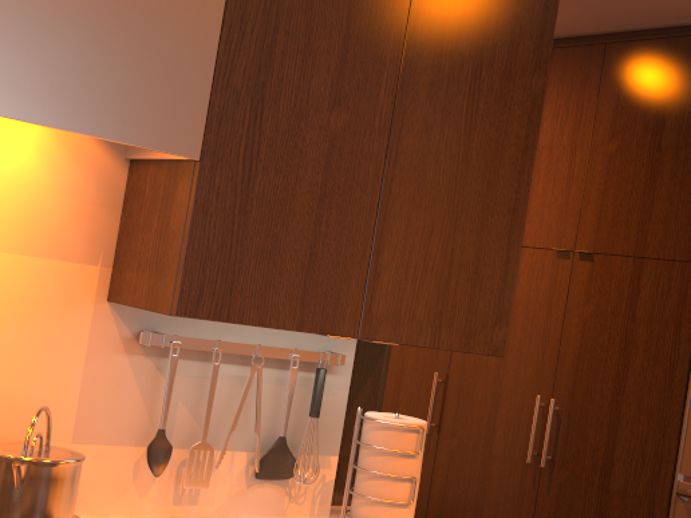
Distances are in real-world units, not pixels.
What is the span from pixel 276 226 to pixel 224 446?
0.57 metres

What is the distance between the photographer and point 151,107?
7.34 ft

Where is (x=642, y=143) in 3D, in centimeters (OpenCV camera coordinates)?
(106, -41, 421)

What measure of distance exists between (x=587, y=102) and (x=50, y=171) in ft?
8.34

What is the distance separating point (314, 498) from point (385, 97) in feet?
3.30

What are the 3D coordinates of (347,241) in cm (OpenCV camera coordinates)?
(0, -4, 252)

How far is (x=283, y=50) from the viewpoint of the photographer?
7.87 ft

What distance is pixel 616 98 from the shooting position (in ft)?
14.2

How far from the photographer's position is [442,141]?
266cm

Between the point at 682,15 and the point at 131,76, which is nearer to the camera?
the point at 131,76

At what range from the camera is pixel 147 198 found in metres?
2.46

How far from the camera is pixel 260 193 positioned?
239 centimetres

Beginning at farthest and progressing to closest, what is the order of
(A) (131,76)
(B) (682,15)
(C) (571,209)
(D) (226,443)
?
(C) (571,209) → (B) (682,15) → (D) (226,443) → (A) (131,76)

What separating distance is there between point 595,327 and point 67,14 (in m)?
2.64

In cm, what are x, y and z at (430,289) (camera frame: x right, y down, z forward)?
(19, 7, 267)

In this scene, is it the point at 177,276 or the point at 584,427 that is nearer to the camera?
the point at 177,276

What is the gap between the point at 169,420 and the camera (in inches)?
104

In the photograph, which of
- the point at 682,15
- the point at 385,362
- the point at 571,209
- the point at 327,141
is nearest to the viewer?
the point at 327,141

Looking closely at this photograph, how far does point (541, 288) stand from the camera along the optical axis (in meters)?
4.51

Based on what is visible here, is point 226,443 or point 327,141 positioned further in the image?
point 226,443

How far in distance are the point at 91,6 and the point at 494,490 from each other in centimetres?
294

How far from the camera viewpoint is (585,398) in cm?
425

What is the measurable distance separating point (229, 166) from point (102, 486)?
76 cm
